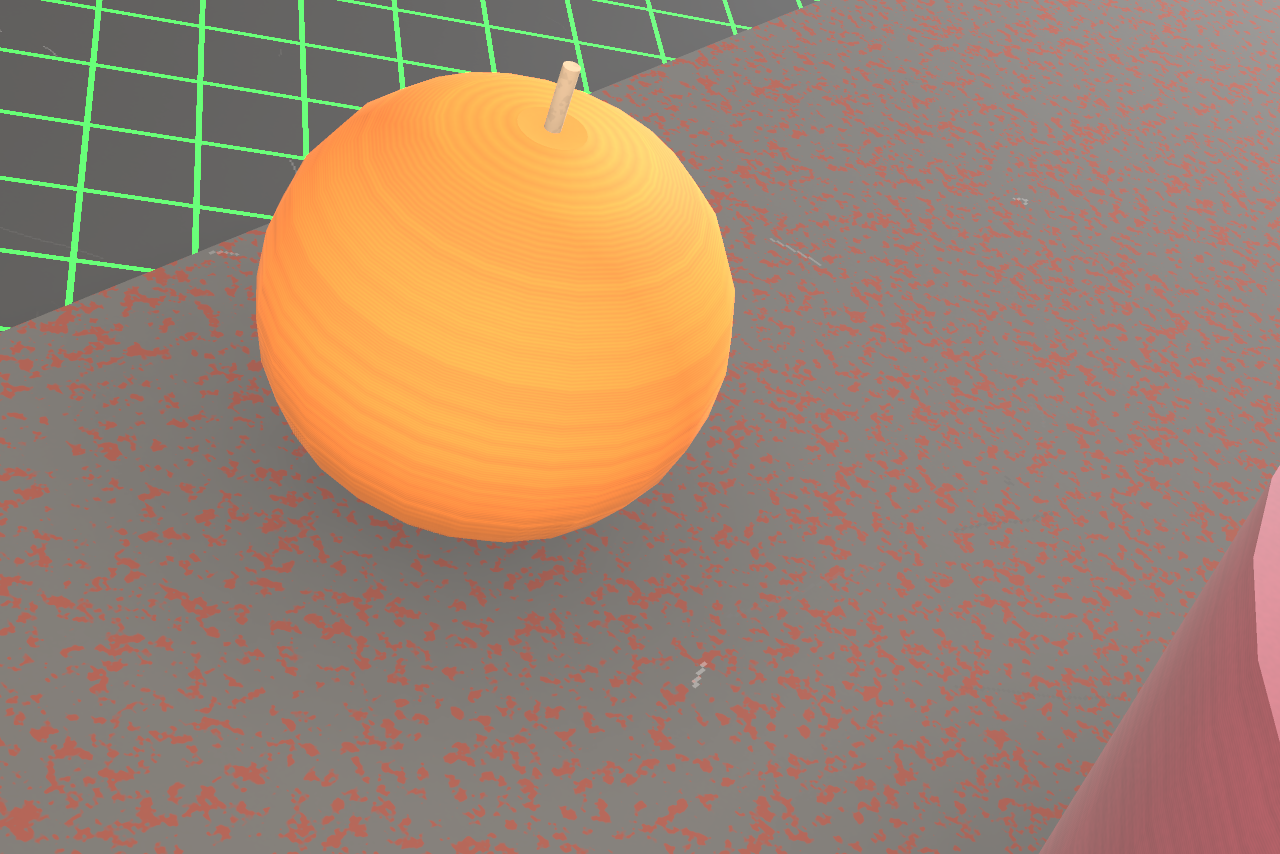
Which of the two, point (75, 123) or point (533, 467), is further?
point (75, 123)

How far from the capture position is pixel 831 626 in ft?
1.046

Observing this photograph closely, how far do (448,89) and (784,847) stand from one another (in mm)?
116

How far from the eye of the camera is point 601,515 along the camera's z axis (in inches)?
11.58

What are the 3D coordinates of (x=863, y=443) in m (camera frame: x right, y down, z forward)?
(0.039, 0.003, 0.356)

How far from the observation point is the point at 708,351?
286 mm

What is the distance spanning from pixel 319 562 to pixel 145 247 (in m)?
0.076

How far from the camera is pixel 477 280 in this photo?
267 mm

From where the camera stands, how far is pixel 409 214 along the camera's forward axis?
0.270 metres

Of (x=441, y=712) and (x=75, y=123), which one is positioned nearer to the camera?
(x=441, y=712)

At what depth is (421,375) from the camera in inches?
10.59

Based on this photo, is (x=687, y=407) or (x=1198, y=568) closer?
(x=687, y=407)

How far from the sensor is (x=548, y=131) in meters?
0.280

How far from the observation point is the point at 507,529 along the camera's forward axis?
0.288 meters

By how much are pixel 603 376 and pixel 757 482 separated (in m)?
0.074

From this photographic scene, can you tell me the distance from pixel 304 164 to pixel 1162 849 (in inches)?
6.12

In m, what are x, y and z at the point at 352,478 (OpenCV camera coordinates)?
(-0.040, 0.007, 0.285)

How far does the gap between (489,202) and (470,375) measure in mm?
23

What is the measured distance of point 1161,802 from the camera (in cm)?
20.4

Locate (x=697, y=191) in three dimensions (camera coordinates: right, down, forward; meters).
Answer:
(0.008, -0.034, 0.294)

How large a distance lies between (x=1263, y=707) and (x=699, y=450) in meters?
0.163
